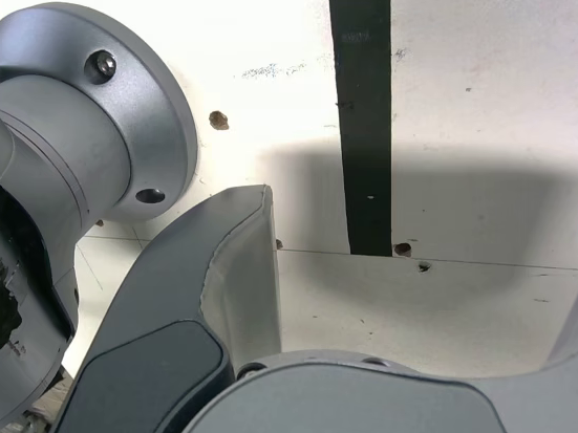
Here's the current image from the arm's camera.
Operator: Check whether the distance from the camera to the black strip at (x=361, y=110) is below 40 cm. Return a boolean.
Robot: true
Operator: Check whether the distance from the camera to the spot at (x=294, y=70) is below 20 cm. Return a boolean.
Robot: true
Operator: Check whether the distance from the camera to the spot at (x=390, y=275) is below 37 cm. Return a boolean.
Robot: true
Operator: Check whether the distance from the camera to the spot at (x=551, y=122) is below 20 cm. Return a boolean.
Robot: true
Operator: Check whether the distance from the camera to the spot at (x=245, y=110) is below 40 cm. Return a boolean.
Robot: true
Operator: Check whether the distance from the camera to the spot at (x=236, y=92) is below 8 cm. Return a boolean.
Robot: false
